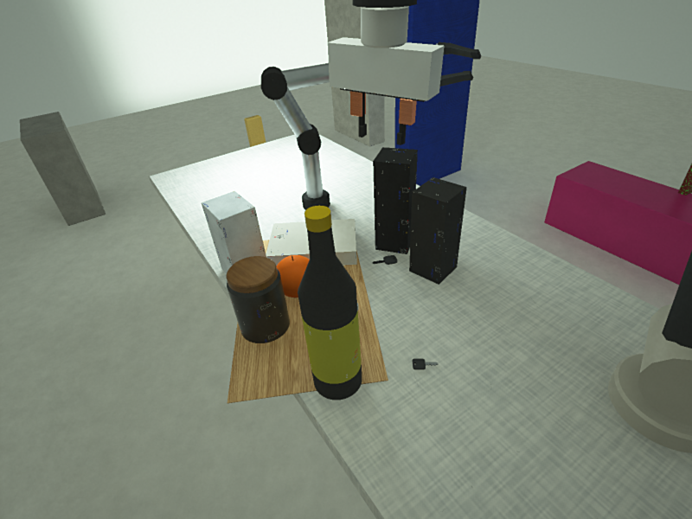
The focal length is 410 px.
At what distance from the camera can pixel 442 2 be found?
206.5cm

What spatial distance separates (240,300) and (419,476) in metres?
0.357

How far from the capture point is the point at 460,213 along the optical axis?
755mm

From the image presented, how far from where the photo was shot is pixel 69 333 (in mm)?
1771

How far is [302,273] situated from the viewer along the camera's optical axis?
753 millimetres

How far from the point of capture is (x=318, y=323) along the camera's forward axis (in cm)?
51.5

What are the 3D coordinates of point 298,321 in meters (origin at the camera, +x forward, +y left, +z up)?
(0.748, 0.086, -0.113)

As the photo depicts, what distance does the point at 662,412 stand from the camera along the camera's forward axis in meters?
0.513

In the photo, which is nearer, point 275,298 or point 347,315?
point 347,315

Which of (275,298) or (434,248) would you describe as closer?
(275,298)

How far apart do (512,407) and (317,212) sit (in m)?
0.398

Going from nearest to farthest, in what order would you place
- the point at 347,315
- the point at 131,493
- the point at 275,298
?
the point at 347,315 → the point at 275,298 → the point at 131,493

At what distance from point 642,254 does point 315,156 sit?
1660mm

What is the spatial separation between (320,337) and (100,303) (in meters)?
1.782

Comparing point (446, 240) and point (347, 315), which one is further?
point (446, 240)

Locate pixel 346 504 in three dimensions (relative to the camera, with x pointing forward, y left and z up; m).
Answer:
(1.152, -0.001, -0.689)

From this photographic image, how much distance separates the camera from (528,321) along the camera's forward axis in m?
0.713

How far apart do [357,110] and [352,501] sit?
1.059 m

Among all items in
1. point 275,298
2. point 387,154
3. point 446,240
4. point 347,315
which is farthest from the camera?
point 387,154

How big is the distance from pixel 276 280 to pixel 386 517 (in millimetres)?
362

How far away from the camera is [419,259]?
2.642 feet

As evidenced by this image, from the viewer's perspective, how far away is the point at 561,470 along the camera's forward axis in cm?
51.2

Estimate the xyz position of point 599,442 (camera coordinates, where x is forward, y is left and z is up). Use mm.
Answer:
(537, -331, -240)
